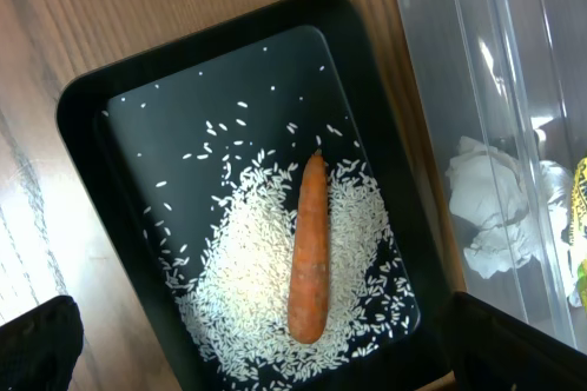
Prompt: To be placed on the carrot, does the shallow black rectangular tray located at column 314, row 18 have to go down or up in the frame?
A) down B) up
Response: A

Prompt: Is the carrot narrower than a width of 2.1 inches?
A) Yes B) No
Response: A

